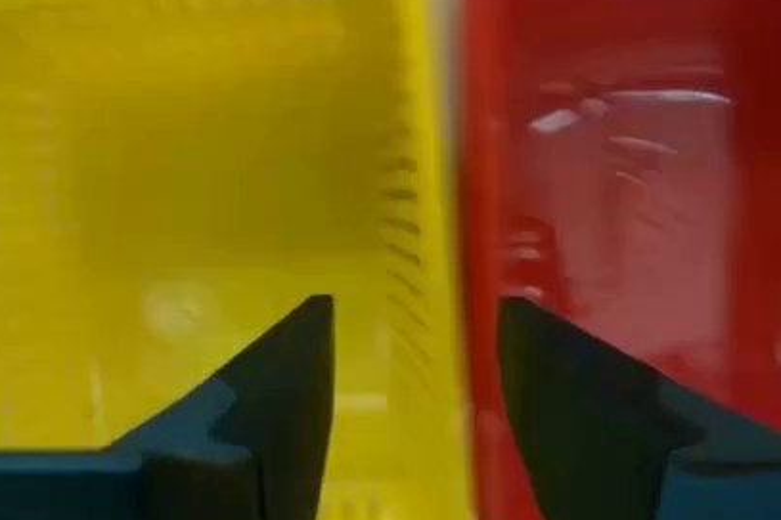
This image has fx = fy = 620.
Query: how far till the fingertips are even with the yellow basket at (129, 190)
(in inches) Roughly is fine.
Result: 5 in
